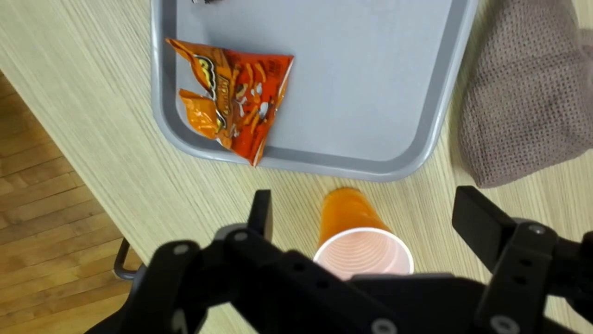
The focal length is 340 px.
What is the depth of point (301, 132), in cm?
37.8
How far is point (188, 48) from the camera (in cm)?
28.8
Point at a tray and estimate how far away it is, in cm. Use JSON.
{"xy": [375, 49], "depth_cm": 34.6}
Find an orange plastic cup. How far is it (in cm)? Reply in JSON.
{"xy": [361, 248], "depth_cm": 43.5}
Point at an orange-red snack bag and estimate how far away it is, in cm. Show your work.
Pixel: (242, 78)
Endpoints: (217, 140), (229, 50)
Apparent span = √((229 − 217)² + (140 − 50)²) = 91 px
Physical span ≈ 8.3 cm
Depth = focal length × physical span ÷ apparent span = 340 × 8.3 ÷ 91 = 31.0 cm
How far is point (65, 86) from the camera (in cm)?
36.0
